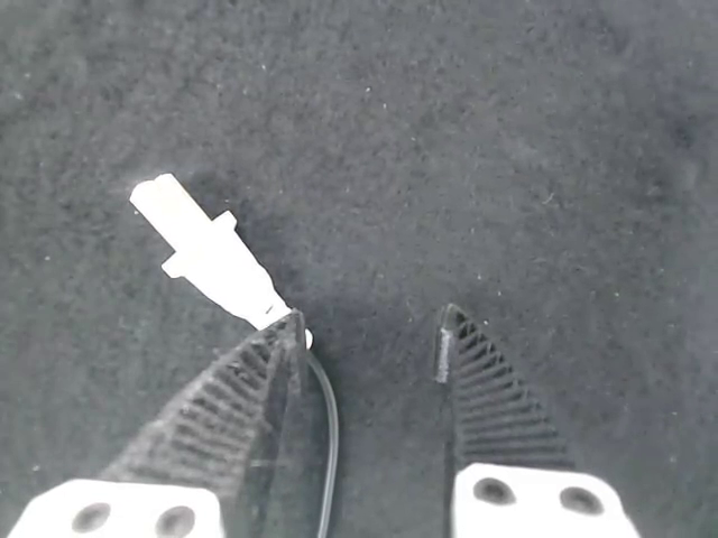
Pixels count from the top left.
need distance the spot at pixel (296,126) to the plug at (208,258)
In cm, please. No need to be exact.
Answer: about 4cm
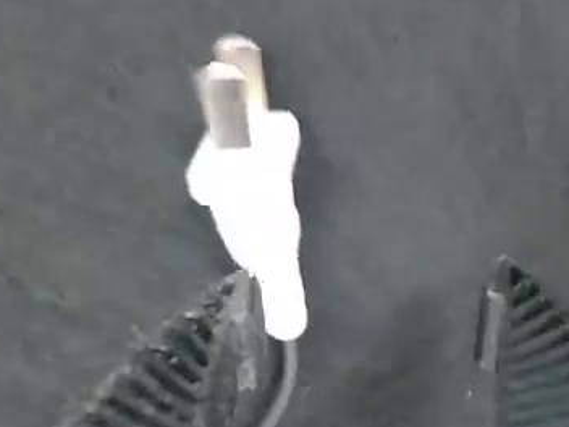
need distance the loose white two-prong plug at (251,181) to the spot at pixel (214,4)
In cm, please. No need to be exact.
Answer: about 3cm
